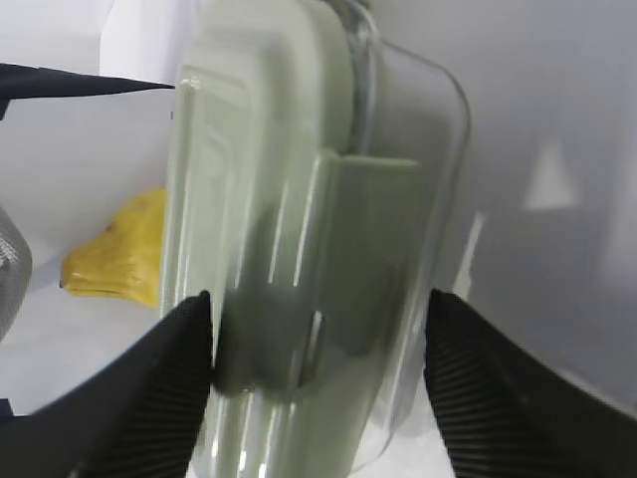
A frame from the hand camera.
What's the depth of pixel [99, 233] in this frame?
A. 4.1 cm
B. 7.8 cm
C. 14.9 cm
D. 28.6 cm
D. 28.6 cm
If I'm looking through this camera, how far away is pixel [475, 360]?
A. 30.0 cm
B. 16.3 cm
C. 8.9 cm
C. 8.9 cm
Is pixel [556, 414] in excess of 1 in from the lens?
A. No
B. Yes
B. Yes
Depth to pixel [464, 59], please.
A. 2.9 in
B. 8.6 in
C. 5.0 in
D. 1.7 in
C. 5.0 in
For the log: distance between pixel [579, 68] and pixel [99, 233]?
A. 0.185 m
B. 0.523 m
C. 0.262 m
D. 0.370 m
C. 0.262 m
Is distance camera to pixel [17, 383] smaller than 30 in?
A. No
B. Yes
B. Yes
